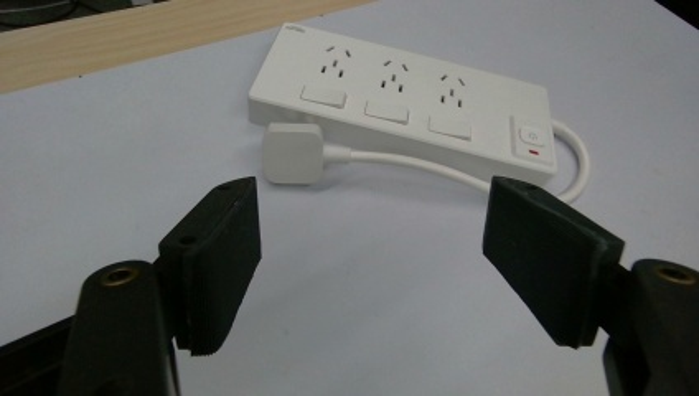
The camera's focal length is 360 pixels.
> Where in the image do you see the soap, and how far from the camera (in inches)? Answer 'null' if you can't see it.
null
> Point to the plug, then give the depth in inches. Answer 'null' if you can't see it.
(294,154), 8.5 in
